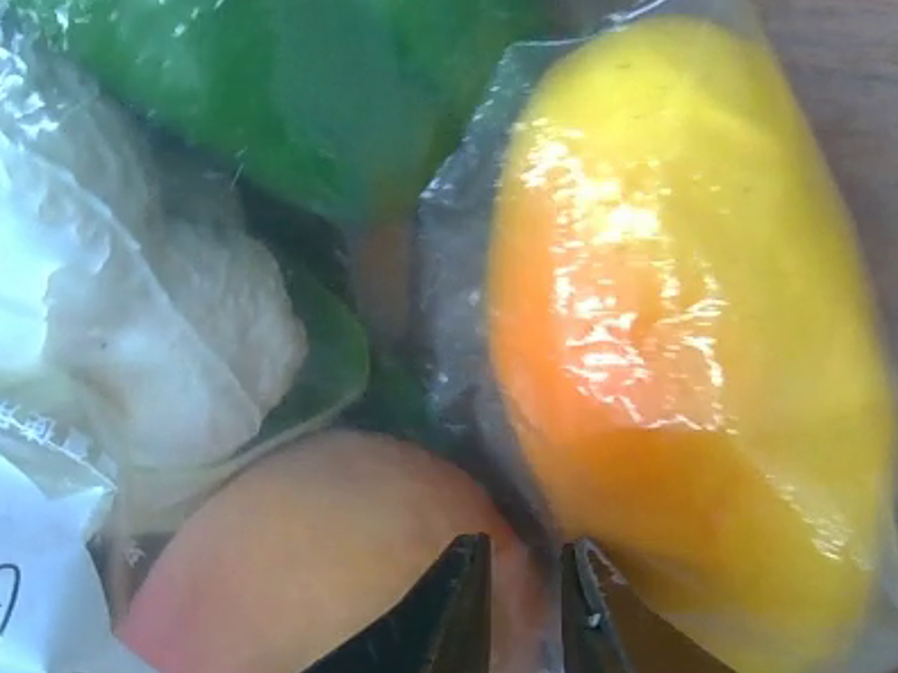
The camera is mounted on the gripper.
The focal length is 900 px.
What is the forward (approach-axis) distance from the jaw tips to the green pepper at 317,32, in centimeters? 4.2
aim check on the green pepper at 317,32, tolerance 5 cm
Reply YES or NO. NO.
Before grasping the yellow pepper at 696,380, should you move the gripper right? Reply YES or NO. YES.
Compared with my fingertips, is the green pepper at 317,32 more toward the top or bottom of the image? Top.
